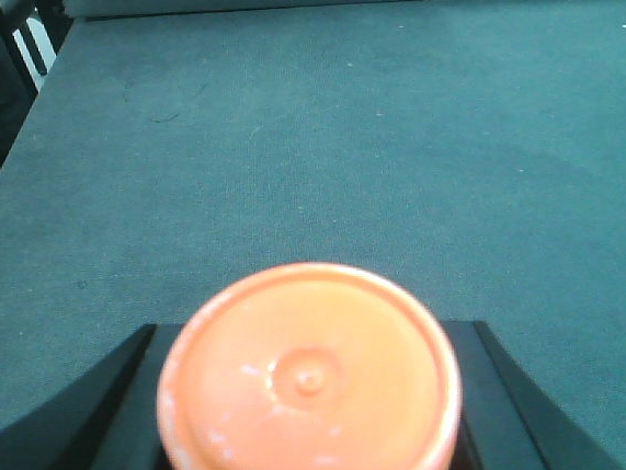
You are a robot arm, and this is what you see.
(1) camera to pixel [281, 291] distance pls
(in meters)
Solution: 0.097 meters or so.
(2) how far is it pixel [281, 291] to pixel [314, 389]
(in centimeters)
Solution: I get 2.0 centimeters.
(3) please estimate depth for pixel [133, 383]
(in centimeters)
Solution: 9.3 centimeters from the camera.
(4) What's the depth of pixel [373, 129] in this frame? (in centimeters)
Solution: Estimated at 62.4 centimeters.
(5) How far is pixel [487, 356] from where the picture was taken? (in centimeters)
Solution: Roughly 9.8 centimeters.
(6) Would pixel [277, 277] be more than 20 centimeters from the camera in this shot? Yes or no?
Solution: No
